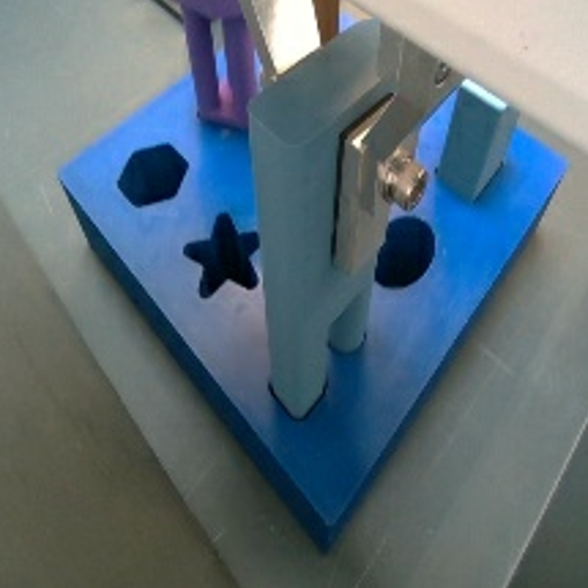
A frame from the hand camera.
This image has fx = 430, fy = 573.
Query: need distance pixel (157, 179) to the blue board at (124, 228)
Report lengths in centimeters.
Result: 5.6 cm.
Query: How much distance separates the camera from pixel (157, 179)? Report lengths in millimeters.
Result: 293 mm.
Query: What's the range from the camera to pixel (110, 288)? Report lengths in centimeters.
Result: 28.9 cm.
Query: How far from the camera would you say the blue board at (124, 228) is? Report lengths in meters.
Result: 0.246 m.
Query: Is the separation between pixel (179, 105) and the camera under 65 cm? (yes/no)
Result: Yes.
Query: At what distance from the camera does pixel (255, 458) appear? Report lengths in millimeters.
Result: 220 mm.
